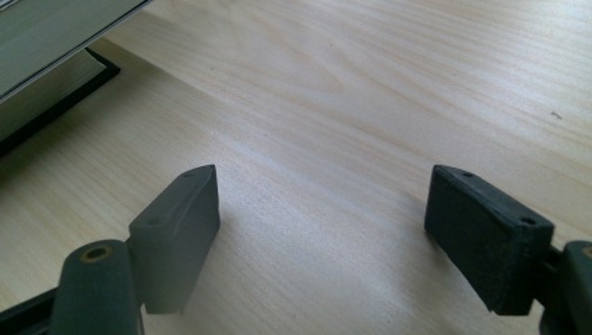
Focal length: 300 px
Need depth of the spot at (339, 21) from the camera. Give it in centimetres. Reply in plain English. The spot at (339, 21) is at a depth of 16.0 cm.
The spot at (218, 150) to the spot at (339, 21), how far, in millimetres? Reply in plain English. Straight-line distance, the spot at (218, 150) to the spot at (339, 21): 97 mm.
